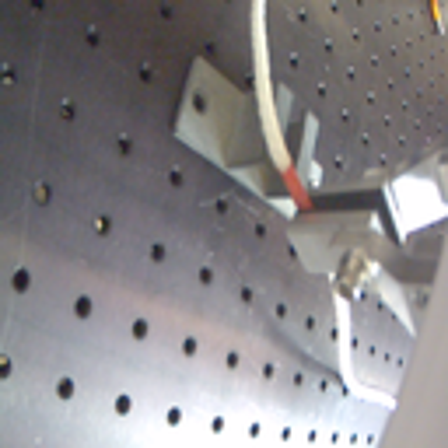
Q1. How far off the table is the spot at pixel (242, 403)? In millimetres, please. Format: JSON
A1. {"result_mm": 0}

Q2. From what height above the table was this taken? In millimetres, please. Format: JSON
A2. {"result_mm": 135}

